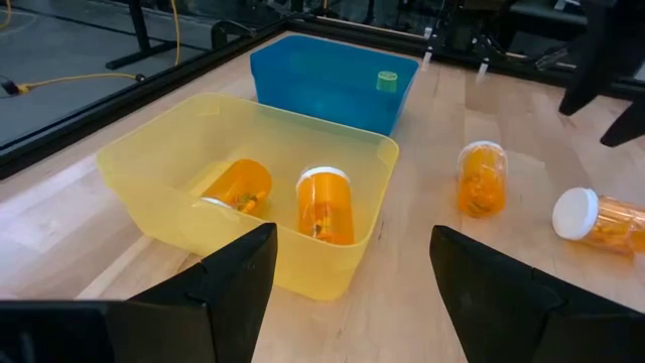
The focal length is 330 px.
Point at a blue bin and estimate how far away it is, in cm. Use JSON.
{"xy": [337, 65], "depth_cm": 46.5}
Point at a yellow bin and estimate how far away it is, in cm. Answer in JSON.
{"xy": [162, 164], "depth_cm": 26.6}
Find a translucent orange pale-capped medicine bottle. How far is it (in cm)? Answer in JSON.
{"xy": [597, 220], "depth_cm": 27.0}
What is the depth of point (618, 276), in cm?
26.6
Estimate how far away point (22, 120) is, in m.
1.929
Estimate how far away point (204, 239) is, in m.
0.220
